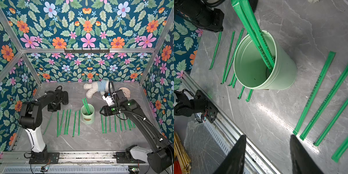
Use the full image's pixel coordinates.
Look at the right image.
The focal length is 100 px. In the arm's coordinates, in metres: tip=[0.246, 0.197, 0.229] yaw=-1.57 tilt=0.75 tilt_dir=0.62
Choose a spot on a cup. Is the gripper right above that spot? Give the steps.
Cup: pixel (286, 72)
Spot straight below the gripper: (300, 112)
Error right in the image ~ -0.013 m
Error up in the image ~ 0.092 m
Image right, in the arm's axes = (cos(yaw), sin(yaw)) = (cos(-1.57), sin(-1.57)) = (0.001, -1.000)
Image up, in the arm's axes = (-sin(yaw), cos(yaw)) = (1.000, 0.001)
Move = error right * image right + error up * image up = -0.013 * (0.001, -1.000) + 0.092 * (1.000, 0.001) = (0.092, 0.013) m
Goal = tip + move = (0.246, 0.197) + (0.092, 0.013) = (0.338, 0.210) m
Length of the move = sqrt(0.092**2 + 0.013**2) = 0.093 m
Lined up (within 0.02 m)? 0.093 >= 0.02, so no
